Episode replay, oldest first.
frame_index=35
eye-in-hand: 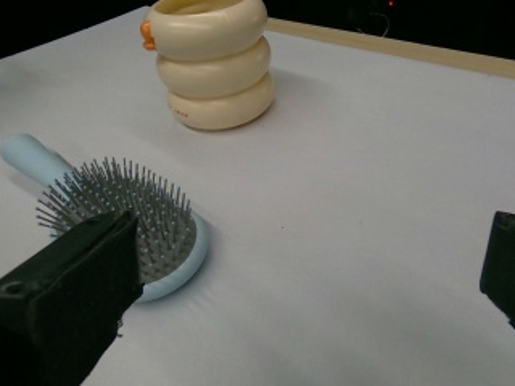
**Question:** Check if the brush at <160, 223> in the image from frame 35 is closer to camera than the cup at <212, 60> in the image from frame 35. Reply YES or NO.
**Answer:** YES

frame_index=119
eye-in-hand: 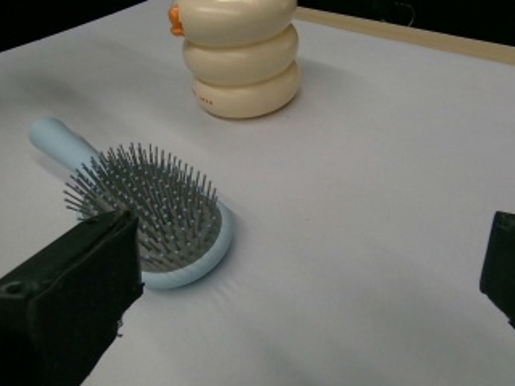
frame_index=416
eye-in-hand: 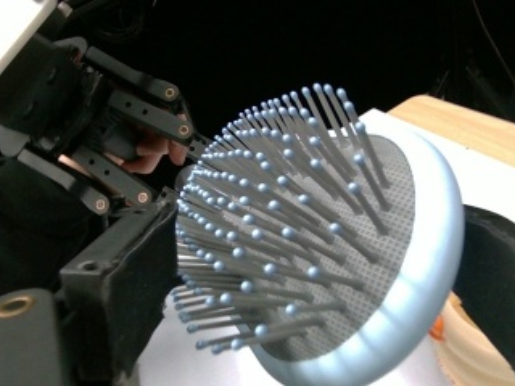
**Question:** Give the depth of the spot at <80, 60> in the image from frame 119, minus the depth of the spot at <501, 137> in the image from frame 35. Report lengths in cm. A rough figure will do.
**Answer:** 21

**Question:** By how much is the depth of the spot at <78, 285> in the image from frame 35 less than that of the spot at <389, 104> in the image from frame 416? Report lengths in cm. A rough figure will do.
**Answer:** 136

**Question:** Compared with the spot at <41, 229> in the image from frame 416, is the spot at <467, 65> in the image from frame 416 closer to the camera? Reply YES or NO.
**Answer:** NO

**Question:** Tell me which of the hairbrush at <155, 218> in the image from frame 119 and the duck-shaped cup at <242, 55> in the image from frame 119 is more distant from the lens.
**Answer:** duck-shaped cup

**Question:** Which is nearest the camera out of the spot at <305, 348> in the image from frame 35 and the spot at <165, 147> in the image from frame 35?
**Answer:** spot at <305, 348> in the image from frame 35

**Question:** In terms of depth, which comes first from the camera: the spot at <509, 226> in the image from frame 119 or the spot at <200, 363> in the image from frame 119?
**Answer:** spot at <509, 226> in the image from frame 119

